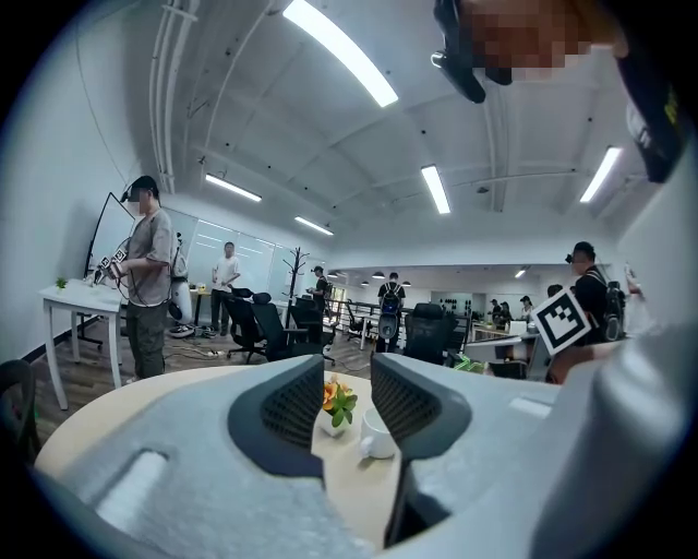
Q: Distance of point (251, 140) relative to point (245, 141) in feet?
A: That's roughly 0.4 ft.
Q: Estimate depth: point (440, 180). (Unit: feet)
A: Point (440, 180) sits about 6.2 ft away.
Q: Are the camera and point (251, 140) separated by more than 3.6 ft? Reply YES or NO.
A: YES
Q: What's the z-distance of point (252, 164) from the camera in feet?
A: Looks like 9.6 ft.
